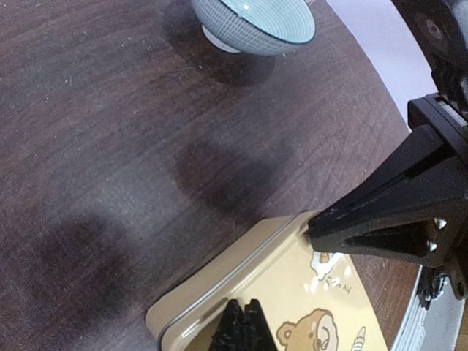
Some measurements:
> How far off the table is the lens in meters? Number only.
0.143
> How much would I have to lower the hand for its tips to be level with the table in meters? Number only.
0.055
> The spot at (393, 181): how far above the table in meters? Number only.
0.100
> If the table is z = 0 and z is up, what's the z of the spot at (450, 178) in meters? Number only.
0.126
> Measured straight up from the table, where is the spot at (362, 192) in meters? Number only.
0.086
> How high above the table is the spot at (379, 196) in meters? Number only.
0.094
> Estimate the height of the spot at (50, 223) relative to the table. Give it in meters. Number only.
0.000
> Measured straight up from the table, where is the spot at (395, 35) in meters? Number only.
0.063
